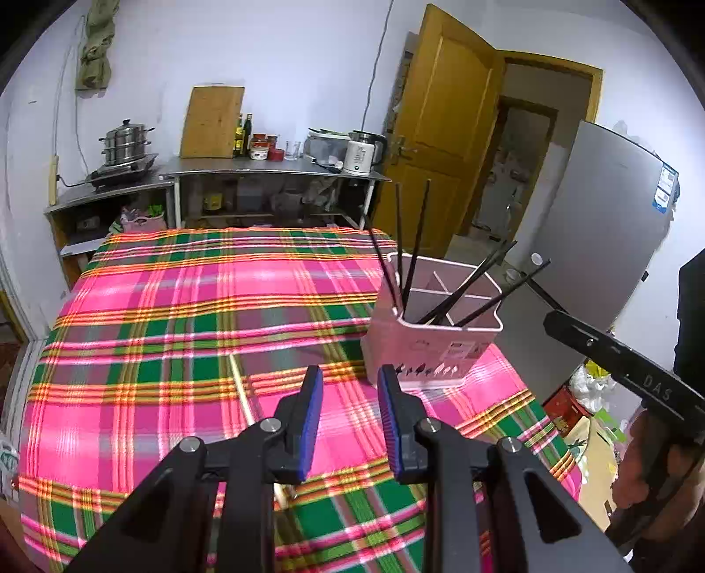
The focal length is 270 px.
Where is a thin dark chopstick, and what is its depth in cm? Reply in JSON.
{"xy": [490, 303], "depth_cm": 25.1}
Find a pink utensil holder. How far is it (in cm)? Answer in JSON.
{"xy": [429, 357], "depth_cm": 30.0}
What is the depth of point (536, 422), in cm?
30.7
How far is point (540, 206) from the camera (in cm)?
216.8
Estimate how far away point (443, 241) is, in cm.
206.4
